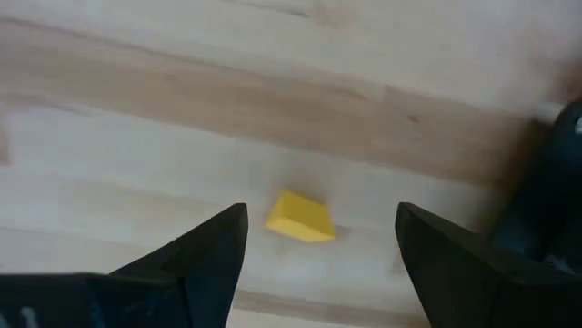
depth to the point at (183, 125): 16.8 centimetres
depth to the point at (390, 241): 20.1 centimetres
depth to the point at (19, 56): 15.4 centimetres
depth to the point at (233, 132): 17.0 centimetres
